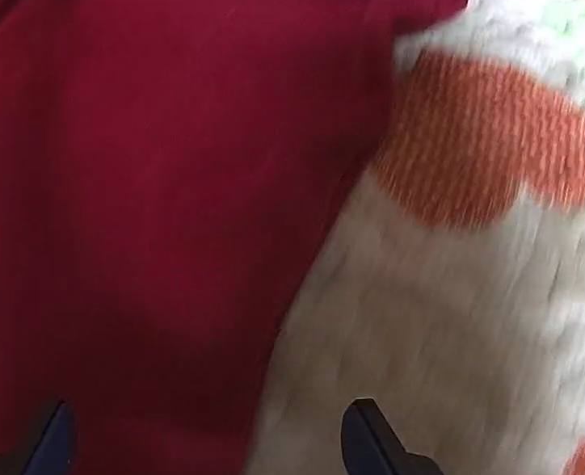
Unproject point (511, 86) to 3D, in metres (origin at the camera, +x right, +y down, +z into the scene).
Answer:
(0.089, -0.061, 0.181)

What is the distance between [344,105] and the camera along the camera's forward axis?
175 millimetres

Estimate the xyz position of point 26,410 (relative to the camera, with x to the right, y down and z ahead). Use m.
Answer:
(-0.079, 0.052, 0.129)

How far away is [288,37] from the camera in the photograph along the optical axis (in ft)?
0.623

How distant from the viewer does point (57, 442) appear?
9.0 cm

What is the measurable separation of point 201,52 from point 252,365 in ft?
0.427

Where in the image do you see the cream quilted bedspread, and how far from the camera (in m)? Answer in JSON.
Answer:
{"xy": [559, 338], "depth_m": 0.133}

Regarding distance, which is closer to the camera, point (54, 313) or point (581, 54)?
point (54, 313)

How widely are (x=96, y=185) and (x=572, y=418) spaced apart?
0.174 m

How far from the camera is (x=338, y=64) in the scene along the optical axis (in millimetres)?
180

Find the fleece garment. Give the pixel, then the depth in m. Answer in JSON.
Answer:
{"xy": [100, 161], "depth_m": 0.175}

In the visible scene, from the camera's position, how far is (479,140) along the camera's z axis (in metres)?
0.168

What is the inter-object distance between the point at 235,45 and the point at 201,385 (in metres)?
0.134

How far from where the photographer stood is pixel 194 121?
0.179 metres

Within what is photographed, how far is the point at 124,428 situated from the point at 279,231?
0.248ft

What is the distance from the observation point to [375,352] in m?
0.138

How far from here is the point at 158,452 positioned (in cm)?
12.5

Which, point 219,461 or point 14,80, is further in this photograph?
point 14,80

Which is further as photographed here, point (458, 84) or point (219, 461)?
point (458, 84)
